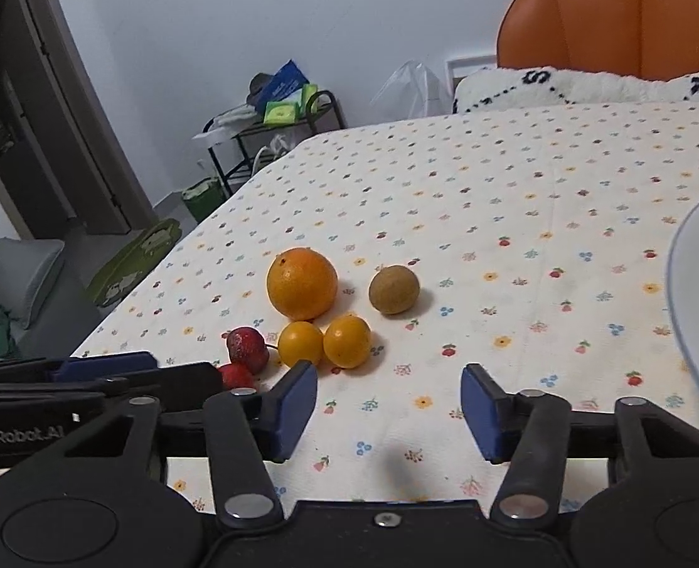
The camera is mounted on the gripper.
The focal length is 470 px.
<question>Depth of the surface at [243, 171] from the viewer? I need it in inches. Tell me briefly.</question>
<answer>In this image, the depth of the surface at [243, 171] is roughly 89.1 in.</answer>
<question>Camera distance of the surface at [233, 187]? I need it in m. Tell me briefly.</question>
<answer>Relative to the camera, the surface at [233, 187] sits at a depth of 2.210 m.</answer>
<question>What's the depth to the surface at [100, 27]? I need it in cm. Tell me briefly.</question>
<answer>The surface at [100, 27] sits 209.9 cm from the camera.</answer>
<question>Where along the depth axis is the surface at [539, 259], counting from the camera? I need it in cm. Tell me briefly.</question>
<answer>The range from the camera to the surface at [539, 259] is 24.6 cm.</answer>
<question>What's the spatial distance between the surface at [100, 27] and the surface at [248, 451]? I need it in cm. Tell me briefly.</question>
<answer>The Euclidean distance from the surface at [100, 27] to the surface at [248, 451] measures 287.0 cm.</answer>
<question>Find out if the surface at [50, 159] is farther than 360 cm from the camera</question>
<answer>no</answer>
